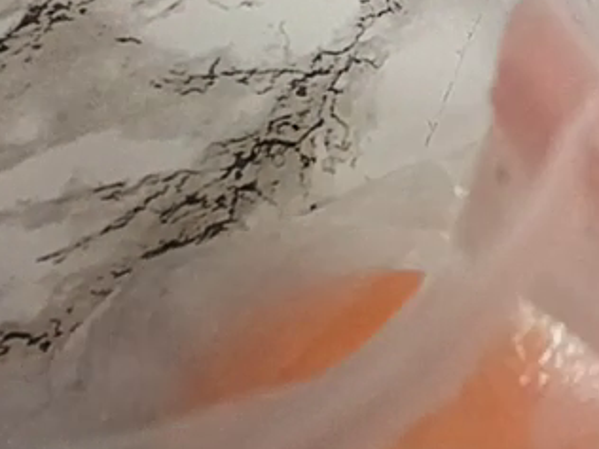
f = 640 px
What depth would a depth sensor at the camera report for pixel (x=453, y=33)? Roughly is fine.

198 mm.

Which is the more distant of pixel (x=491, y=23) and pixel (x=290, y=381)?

Pixel (x=491, y=23).

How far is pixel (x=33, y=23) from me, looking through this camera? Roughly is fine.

102 mm.

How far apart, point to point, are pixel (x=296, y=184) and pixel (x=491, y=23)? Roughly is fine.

123 mm.

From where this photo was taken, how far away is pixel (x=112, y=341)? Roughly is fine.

104 mm.

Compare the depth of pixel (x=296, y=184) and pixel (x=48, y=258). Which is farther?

Pixel (x=296, y=184).

